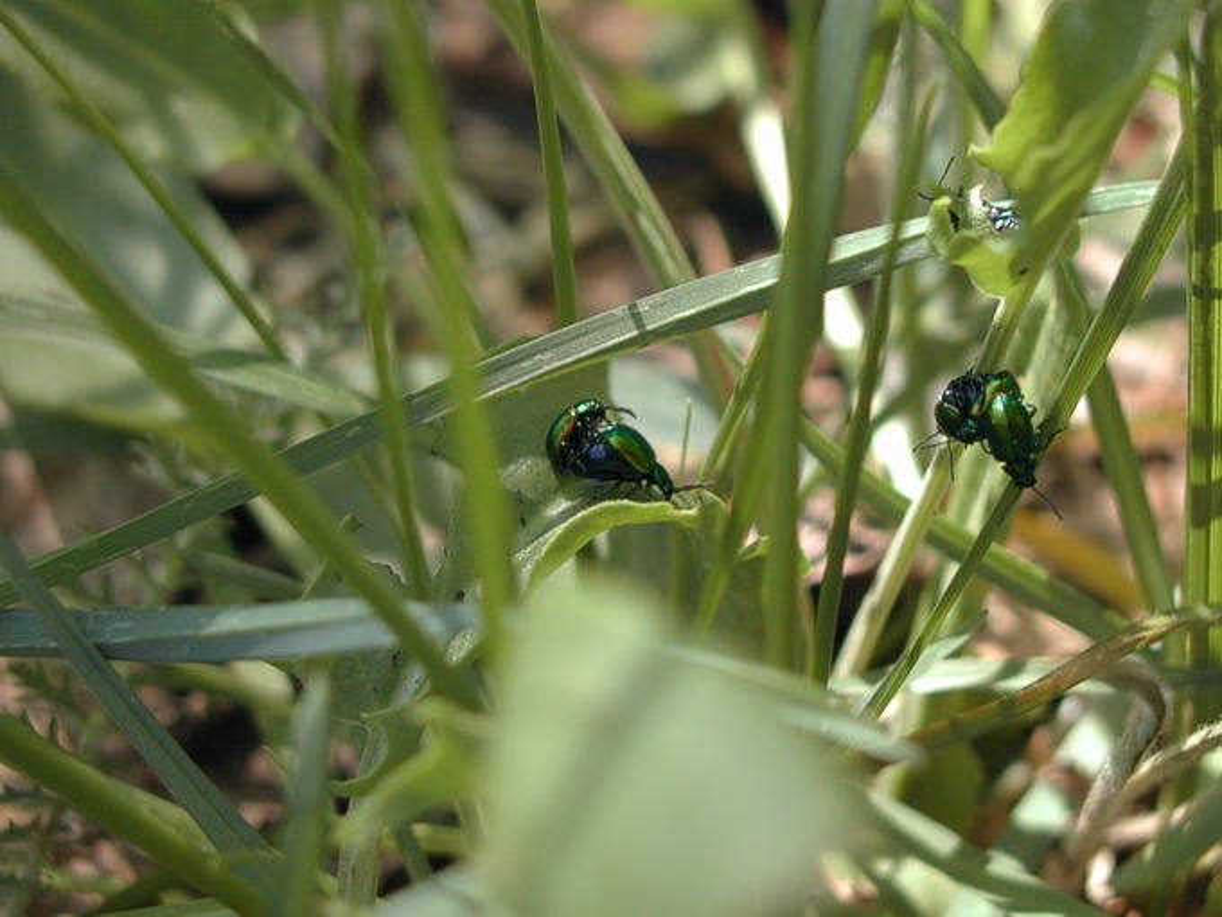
What's the distance from my viewpoint to the blade of grass at 865,414, in mm? -> About 141 mm
How far is the spot at 1203,290 located from the blade of grass at 865,414, in mm? -> About 26 mm
What's the depth to the chewed leaf at 974,241, in mm? -> About 135 mm
